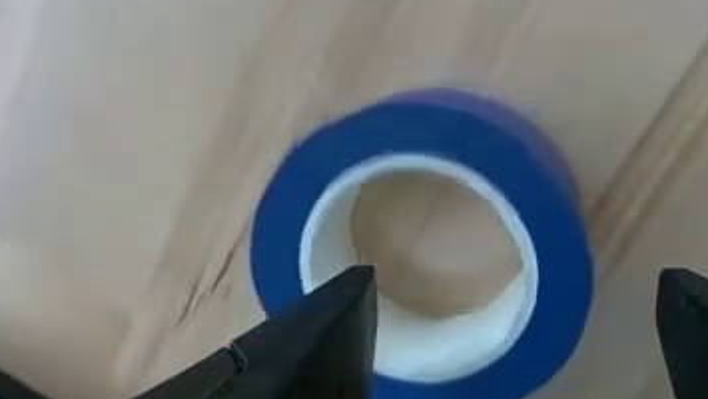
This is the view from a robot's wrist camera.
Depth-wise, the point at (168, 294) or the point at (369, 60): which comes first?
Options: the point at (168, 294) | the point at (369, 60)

the point at (369, 60)

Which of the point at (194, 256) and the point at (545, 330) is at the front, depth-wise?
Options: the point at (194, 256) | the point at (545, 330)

the point at (545, 330)

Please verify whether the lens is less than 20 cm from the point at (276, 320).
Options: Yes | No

Yes

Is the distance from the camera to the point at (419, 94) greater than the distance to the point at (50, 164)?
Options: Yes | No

No

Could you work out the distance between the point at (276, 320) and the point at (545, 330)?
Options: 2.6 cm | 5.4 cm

5.4 cm

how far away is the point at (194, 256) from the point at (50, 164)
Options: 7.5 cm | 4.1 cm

4.1 cm

